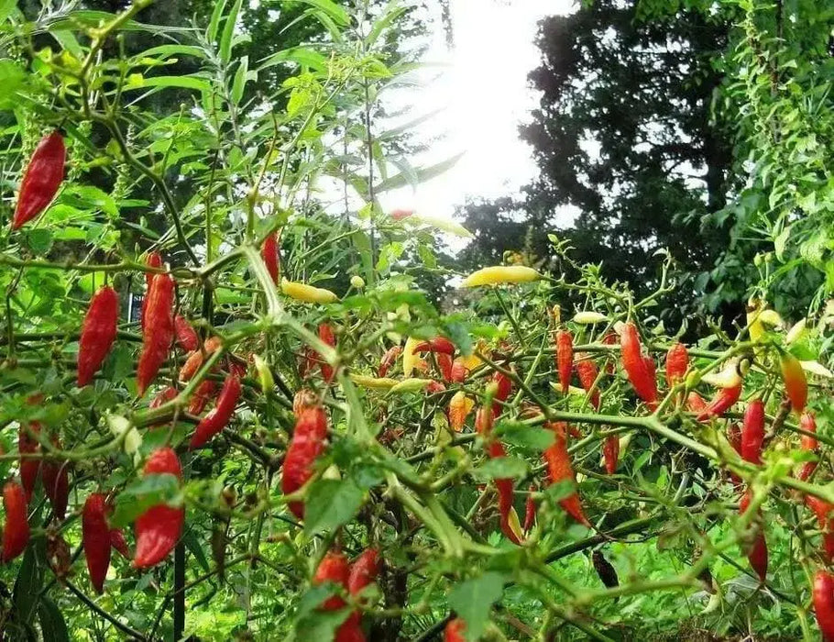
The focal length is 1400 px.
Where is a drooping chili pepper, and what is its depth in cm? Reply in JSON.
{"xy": [156, 330], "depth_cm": 81.6}
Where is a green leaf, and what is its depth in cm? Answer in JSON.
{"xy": [331, 504], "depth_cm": 60.2}
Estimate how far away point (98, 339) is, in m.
0.816
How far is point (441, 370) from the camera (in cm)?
104.6
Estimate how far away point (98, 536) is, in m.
0.823
